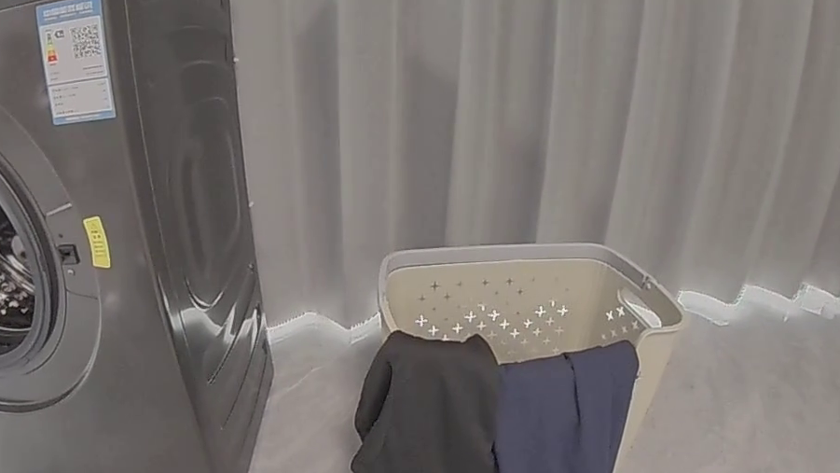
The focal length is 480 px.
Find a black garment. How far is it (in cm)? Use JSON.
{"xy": [427, 415], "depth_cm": 49.6}
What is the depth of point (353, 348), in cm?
109.2
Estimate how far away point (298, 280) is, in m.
1.136
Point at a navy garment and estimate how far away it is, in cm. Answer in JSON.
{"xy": [564, 410], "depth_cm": 51.2}
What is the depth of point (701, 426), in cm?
82.6
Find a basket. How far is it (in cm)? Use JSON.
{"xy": [539, 300], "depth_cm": 76.9}
